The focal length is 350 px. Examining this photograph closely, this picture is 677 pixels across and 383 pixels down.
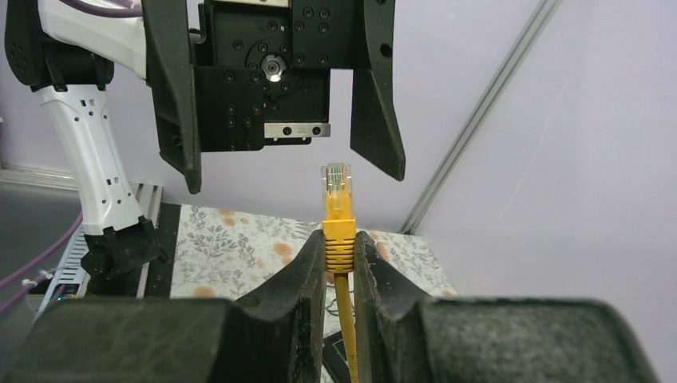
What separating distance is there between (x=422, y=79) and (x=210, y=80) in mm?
723

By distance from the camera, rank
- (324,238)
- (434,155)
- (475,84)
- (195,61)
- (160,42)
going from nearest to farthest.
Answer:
1. (324,238)
2. (160,42)
3. (195,61)
4. (475,84)
5. (434,155)

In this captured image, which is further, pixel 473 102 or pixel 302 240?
pixel 473 102

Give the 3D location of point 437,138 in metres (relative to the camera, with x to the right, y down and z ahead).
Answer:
(0.263, -0.158, 0.953)

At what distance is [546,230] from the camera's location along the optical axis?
2.414 feet

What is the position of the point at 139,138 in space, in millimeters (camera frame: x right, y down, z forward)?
(-432, -122, 732)

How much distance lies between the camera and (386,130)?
0.179 meters

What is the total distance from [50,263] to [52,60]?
33.7 centimetres

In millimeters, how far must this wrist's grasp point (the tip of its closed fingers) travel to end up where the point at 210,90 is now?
120

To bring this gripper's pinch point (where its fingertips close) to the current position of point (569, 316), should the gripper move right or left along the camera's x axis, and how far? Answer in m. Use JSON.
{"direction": "right", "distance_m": 0.023}

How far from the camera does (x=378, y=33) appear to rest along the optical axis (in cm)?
19.9

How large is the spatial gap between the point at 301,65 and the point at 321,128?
0.144 ft

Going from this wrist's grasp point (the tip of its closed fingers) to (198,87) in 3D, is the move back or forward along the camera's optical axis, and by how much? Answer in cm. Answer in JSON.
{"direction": "forward", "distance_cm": 4.7}

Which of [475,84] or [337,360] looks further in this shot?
[475,84]

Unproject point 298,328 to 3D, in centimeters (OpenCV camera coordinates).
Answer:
(-0.7, 2.3, 6.0)

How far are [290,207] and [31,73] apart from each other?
62.7 cm

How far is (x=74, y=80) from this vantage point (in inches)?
16.69

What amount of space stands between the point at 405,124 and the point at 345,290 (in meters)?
0.807

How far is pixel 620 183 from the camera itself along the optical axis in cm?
62.6

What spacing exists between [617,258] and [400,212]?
573 millimetres

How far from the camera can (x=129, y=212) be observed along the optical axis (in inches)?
18.97

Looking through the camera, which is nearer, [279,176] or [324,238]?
[324,238]

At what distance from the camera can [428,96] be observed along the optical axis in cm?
86.5

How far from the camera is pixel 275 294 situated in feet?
0.262

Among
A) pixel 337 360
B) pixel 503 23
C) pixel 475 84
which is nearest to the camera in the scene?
pixel 337 360

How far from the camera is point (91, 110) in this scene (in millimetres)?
440

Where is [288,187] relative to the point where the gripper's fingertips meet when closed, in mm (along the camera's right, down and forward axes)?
(-140, -38, 765)
